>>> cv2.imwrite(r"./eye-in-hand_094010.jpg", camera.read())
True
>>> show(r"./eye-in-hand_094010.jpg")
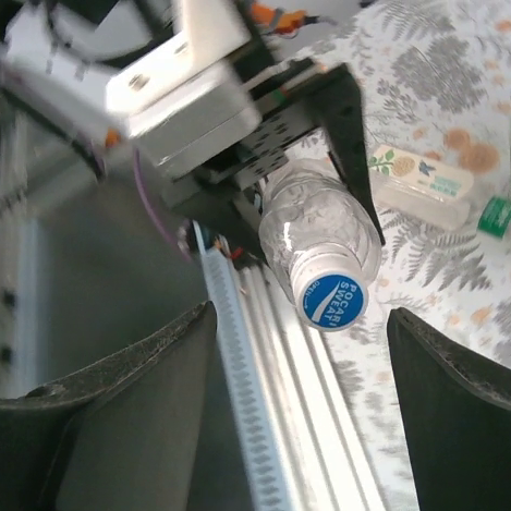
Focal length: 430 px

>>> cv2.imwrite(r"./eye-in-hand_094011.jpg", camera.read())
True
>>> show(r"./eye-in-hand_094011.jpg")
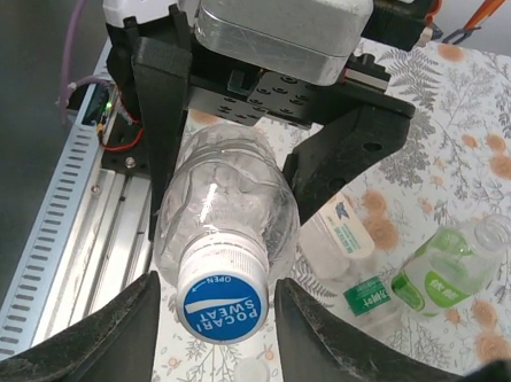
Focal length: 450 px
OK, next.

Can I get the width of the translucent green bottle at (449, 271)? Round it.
6 cm
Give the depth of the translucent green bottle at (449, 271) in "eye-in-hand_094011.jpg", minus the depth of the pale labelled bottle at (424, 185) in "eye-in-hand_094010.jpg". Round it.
-6 cm
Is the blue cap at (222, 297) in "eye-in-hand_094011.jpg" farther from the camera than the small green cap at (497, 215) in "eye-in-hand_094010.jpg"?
no
